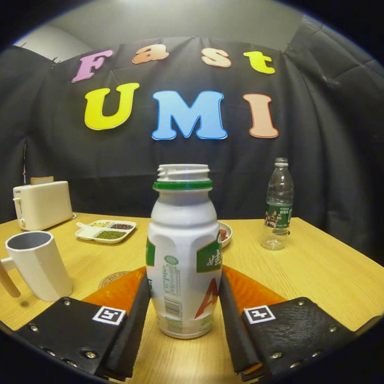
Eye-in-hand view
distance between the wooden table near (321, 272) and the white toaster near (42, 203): 738 mm
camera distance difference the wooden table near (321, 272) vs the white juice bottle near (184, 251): 122 mm
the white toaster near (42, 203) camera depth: 401 mm
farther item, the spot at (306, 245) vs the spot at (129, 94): the spot at (129, 94)
